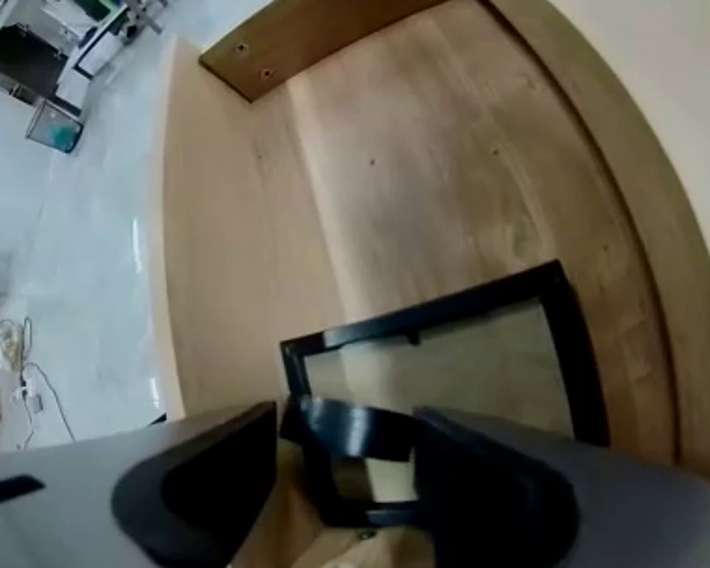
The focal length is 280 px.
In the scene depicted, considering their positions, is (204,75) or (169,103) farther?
(204,75)

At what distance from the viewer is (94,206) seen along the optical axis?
0.841 meters

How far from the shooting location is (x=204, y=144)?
0.145 meters

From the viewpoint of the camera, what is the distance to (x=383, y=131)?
0.157m

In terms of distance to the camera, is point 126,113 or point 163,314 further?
point 126,113

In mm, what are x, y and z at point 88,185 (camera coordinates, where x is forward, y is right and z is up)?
(884, -1150, 412)

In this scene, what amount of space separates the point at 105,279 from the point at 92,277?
11.1cm

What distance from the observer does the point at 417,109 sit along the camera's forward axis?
15.0cm

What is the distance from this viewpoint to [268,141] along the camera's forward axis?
0.189 m

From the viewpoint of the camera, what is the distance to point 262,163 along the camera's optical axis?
0.615 feet

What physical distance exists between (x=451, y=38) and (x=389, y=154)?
0.099 metres

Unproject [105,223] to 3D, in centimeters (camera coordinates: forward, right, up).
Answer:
(79.5, -90.3, 21.1)

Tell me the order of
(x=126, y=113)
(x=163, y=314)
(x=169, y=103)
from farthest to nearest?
1. (x=126, y=113)
2. (x=169, y=103)
3. (x=163, y=314)

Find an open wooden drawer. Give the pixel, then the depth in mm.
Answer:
[380,98], 159 mm

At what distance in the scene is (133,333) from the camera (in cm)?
67.9

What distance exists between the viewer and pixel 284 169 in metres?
0.180

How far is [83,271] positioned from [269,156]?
1.158 meters
